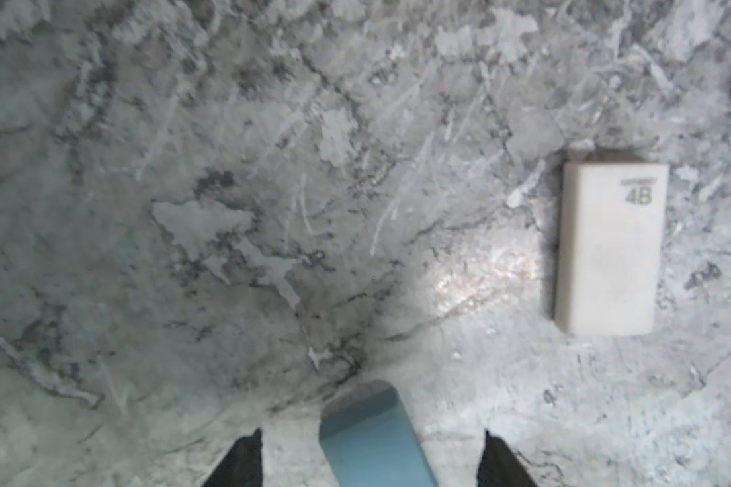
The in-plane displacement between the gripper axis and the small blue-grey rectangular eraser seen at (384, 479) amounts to 6 millimeters right and 31 millimeters down.
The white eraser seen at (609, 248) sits 79 millimeters from the gripper's fingertips.
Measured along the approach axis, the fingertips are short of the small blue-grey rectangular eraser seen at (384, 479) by 16 millimeters.
